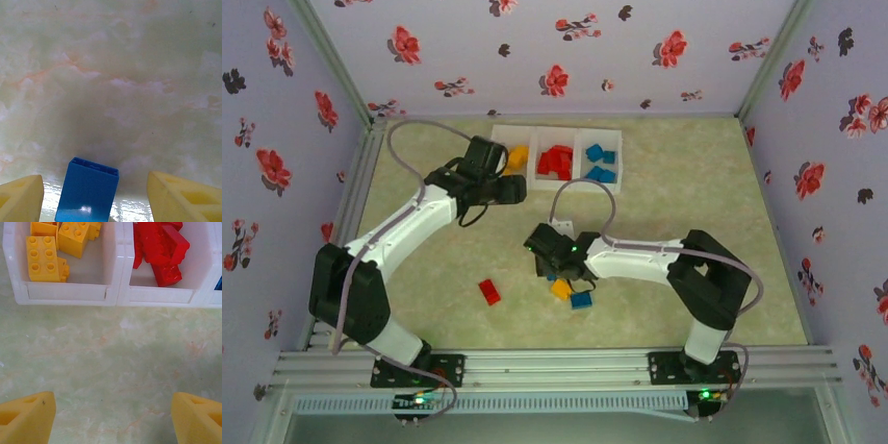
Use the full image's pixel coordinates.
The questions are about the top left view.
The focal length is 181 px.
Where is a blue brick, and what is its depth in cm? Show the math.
Position in the image: (88, 196)
Edges: (62, 188), (113, 201)
Size in the image = √((113 - 62)² + (201 - 188)²) = 53 px
Physical size ≈ 3.2 cm
Depth = focal length · physical size / size in the image = 181 · 3.2 / 53 = 10.9 cm
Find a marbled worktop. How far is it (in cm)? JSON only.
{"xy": [90, 69], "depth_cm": 12.5}
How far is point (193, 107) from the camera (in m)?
0.116
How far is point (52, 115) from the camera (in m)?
0.128
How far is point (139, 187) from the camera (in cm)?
11.9
